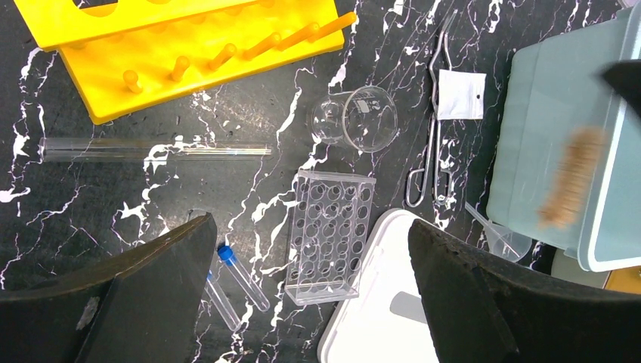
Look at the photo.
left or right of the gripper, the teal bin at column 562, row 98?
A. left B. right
B. right

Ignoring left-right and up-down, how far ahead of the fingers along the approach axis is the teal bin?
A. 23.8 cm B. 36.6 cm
A. 23.8 cm

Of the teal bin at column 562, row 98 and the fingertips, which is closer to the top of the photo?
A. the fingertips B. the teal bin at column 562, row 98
B. the teal bin at column 562, row 98

